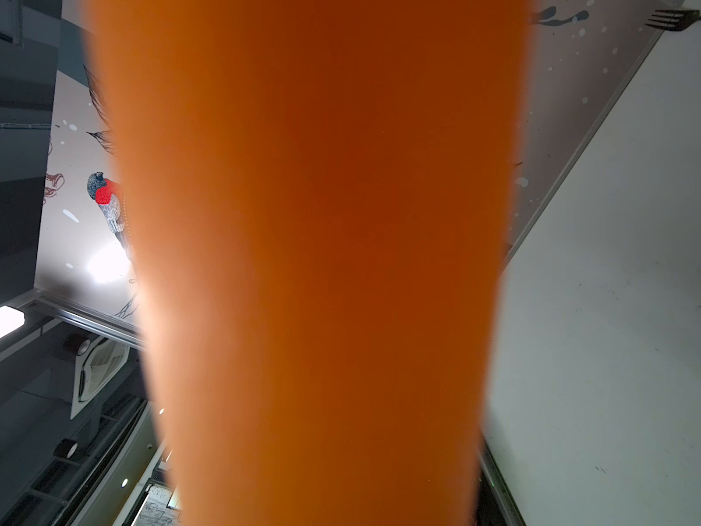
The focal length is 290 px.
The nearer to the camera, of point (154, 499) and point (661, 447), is point (154, 499).
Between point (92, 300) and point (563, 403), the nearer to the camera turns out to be point (563, 403).
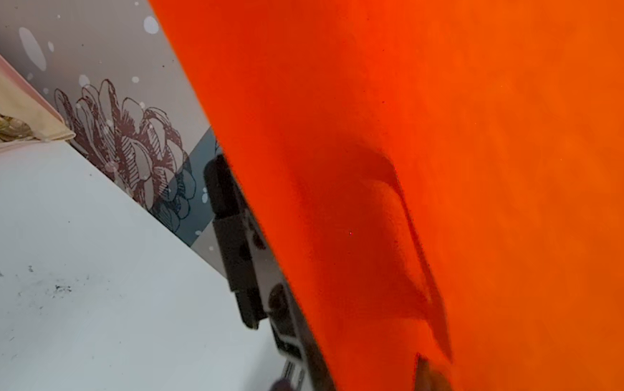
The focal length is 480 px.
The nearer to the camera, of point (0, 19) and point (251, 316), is point (251, 316).
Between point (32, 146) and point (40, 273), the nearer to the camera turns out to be point (40, 273).
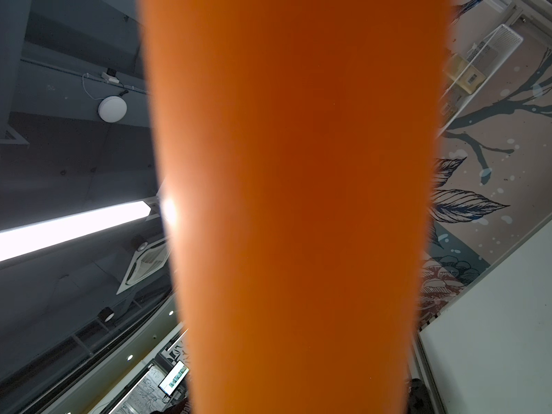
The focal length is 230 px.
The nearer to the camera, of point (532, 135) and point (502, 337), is point (502, 337).
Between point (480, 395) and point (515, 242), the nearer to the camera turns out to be point (480, 395).
